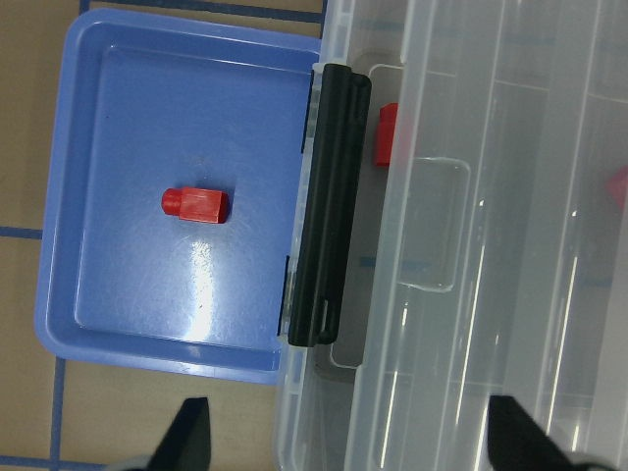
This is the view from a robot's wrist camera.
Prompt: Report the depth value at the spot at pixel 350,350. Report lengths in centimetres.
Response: Looks like 46.2 cm.

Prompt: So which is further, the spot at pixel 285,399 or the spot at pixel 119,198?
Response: Looks like the spot at pixel 119,198.

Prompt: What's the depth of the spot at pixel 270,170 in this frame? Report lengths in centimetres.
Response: That's 45.5 cm.

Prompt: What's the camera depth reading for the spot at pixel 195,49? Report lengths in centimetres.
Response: The camera is 43.8 cm from the spot at pixel 195,49.

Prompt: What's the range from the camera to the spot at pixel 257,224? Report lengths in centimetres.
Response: 45.7 cm or so.

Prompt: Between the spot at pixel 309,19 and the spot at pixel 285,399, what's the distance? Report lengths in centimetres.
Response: Estimated: 35.8 cm.

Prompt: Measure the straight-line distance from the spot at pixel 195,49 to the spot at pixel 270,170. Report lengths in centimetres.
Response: Around 13.5 cm.

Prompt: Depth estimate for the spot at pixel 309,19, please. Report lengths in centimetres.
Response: The spot at pixel 309,19 sits about 45.1 cm away.

